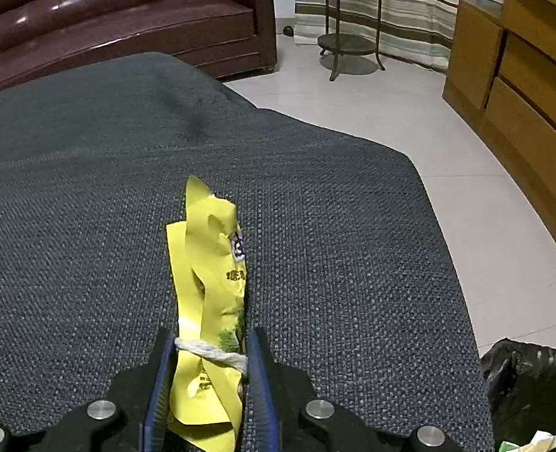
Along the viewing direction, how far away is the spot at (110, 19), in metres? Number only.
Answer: 1.36
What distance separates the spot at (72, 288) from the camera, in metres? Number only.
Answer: 0.14
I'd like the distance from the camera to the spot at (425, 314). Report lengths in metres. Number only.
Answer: 0.13
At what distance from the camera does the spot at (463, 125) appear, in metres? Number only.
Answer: 1.34
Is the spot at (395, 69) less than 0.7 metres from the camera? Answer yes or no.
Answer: No
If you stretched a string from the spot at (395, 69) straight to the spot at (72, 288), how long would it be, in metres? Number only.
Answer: 1.87
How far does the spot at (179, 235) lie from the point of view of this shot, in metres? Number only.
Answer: 0.13
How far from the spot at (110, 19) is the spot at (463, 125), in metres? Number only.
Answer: 1.59
